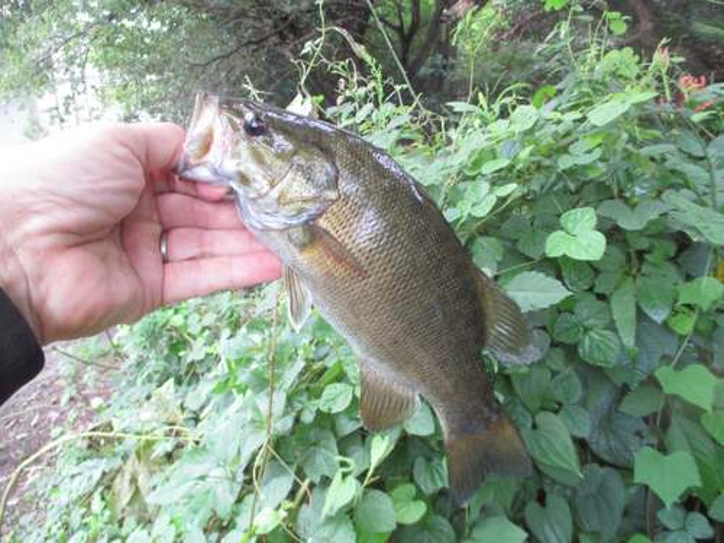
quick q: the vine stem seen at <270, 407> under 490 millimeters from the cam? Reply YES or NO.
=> YES.
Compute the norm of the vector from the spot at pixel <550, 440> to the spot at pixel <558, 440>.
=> 5 millimeters.
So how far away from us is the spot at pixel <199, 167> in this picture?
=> 310 millimeters.
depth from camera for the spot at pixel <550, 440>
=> 327 millimeters.
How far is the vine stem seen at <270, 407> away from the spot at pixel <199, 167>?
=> 173 millimeters.
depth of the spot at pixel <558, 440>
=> 324 millimeters.
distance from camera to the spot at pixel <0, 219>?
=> 319 millimeters.
